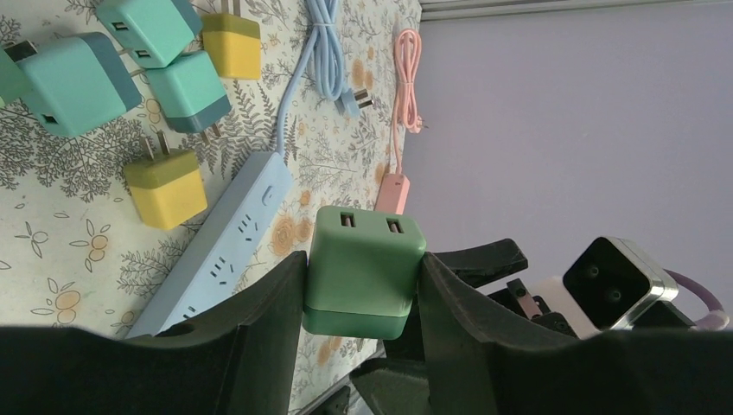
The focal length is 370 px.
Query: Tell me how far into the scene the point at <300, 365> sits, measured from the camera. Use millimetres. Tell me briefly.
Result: The point at <300, 365> sits about 480 mm away.
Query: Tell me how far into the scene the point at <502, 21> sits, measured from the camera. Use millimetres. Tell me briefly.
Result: The point at <502, 21> sits about 759 mm away.
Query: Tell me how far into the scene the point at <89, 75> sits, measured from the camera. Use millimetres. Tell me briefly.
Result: The point at <89, 75> sits about 189 mm away.
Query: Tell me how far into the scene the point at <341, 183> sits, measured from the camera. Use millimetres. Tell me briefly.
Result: The point at <341, 183> sits about 525 mm away.
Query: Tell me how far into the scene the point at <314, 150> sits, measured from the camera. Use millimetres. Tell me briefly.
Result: The point at <314, 150> sits about 449 mm away.
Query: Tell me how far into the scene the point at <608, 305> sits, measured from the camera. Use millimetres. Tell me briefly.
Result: The point at <608, 305> sits about 206 mm away.
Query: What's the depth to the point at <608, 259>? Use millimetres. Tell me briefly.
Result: Roughly 209 mm.
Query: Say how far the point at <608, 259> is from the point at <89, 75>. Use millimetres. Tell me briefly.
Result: approx 297 mm
